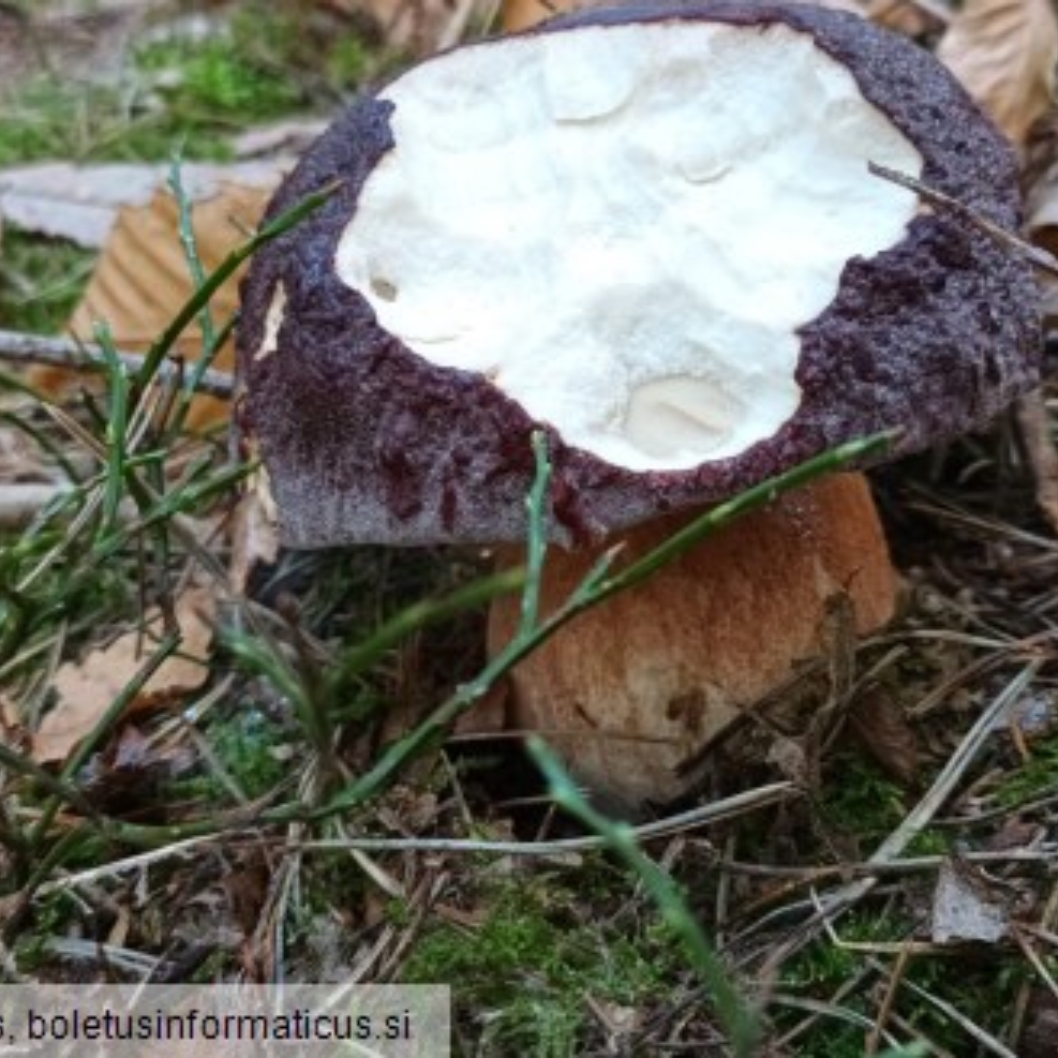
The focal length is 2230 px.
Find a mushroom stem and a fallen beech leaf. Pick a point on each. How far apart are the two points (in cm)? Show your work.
Mushroom stem: at (696, 635), depth ≈ 30.0 cm
Fallen beech leaf: at (107, 191), depth ≈ 44.1 cm
Gap in the image plane ≈ 13.2 cm
Depth gap = 44.1 - 30.0 = 14.1 cm
Total distance = √(gap in the image plane² + depth gap²) = √(13.2² + 14.1²) = 19.3 cm
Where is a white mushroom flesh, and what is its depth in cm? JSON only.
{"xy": [628, 223], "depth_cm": 29.0}
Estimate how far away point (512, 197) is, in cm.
29.8
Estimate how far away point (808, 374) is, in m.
0.27
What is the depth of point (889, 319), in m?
0.27
